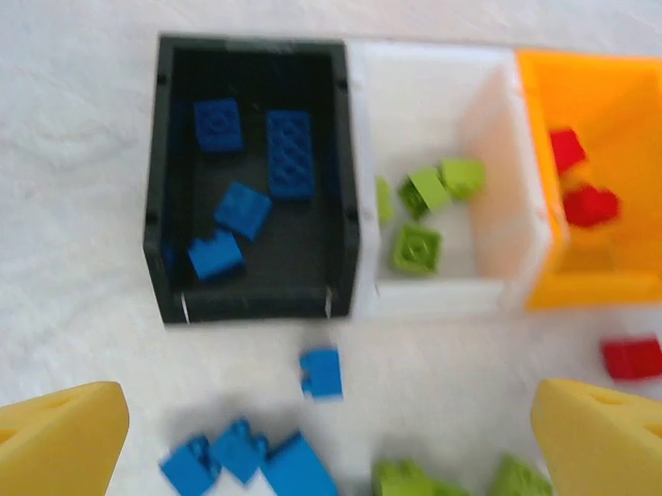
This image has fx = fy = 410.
The loose blue lego near (322, 372) — depth? Answer in a sentence. It's roughly 25.9 centimetres from the lens.
Is the black bin near (253, 302) more distant from the camera than 30 centimetres? No.
camera to the white bin near (434, 296) distance pls
Tell me briefly. Around 26.9 centimetres.
For this image, determine the depth of the spot at (35, 377). Tell me briefly. 26.6 centimetres.
So is the orange bin near (595, 290) further from the camera than 60 centimetres, would you say? No.
Check if the spot at (410, 389) is closer to camera than the spot at (84, 446). No.
